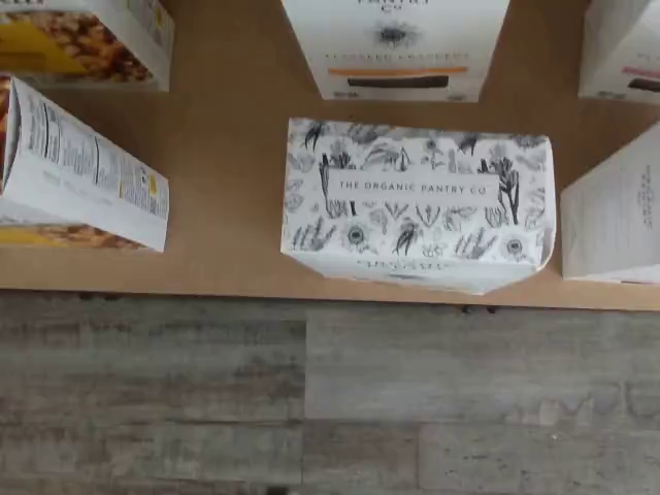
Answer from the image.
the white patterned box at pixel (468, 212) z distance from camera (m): 0.28
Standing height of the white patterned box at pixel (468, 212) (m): 0.19
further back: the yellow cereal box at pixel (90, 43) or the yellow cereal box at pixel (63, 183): yellow cereal box at pixel (90, 43)
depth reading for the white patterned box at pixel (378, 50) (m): 0.38
